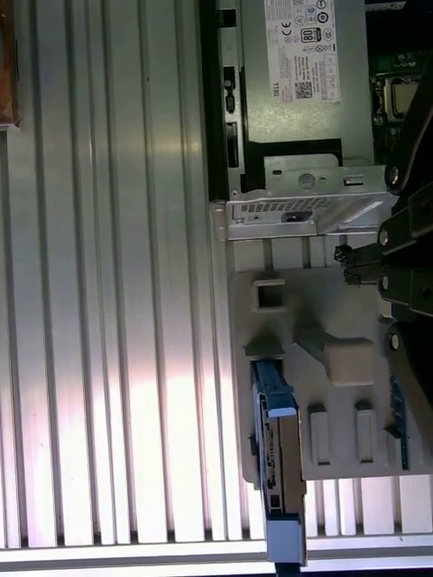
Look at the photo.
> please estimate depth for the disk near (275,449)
9 inches.
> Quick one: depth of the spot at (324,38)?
9 inches.
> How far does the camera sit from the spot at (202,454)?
15 inches.
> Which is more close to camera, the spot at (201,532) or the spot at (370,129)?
The spot at (370,129).
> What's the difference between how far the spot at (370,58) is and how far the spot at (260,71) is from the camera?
5 inches.
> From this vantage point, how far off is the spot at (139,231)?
15 inches.
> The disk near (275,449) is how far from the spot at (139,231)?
10 inches.
